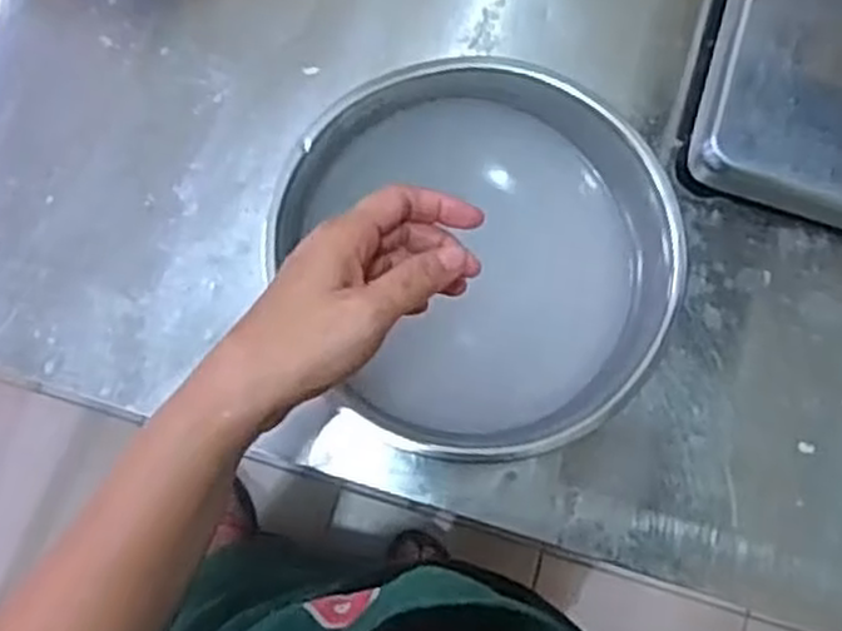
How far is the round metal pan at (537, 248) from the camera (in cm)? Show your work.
Opposite edges: (267, 258), (686, 258)
Actual span ~ 28.6 cm
Span in pixels = 686 - 267 = 419 px
Focal length ~ 940 px
Depth = focal length * actual span / span in pixels = 940 * 28.6 / 419 = 64.2 cm
